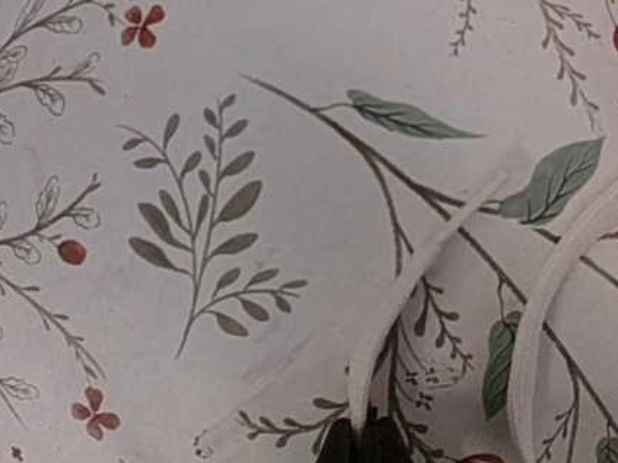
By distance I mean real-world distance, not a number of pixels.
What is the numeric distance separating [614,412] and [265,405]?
0.255 ft

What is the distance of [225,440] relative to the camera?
0.103 m

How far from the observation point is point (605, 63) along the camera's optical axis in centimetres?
9.5

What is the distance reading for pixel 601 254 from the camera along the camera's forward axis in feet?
0.309

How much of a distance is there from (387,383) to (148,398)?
53 millimetres

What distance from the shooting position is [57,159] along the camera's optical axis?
0.110 m

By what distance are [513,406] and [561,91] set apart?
0.069 metres

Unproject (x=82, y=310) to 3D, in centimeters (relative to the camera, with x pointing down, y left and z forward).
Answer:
(1.9, 5.3, 10.8)

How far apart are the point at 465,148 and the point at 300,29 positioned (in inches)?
1.74

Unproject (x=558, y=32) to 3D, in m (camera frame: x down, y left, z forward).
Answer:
(-0.044, -0.056, 0.096)

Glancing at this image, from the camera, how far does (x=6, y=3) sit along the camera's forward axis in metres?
0.114

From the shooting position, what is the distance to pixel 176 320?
0.105 meters

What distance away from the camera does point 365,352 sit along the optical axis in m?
0.100

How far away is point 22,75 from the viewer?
0.112m
